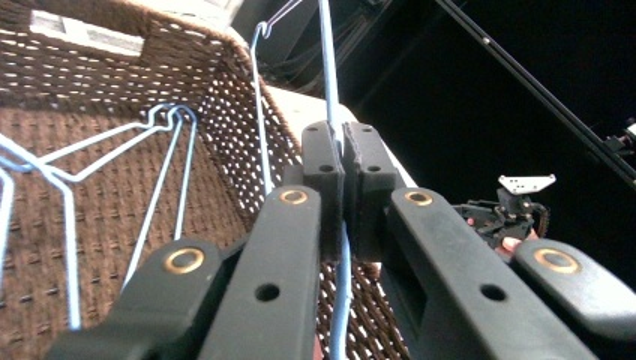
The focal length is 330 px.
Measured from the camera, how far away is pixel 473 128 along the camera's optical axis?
4.391 feet

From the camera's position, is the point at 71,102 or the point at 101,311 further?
the point at 71,102

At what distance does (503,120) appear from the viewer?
1.270 m

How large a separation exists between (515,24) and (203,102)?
4.401ft

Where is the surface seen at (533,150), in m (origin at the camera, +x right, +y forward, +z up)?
(0.817, 1.214, 0.108)

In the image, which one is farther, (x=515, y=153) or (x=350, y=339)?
(x=515, y=153)

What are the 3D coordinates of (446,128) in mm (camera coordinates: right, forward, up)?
(563, 1405, 221)

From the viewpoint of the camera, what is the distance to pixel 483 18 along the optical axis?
1318mm

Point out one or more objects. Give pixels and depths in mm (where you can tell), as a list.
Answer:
- basket (225, 90): 368 mm
- white label (86, 35)

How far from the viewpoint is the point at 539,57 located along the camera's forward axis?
1195 mm

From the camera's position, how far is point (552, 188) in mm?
1189

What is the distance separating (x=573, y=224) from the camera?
45.83 inches

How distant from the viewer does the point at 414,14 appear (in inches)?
57.71

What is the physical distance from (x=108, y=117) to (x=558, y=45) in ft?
4.685

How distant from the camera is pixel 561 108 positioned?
3.747 feet

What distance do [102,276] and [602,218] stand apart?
1447 mm

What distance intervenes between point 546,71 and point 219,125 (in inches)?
50.95

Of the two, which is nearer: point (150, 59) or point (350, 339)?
point (350, 339)
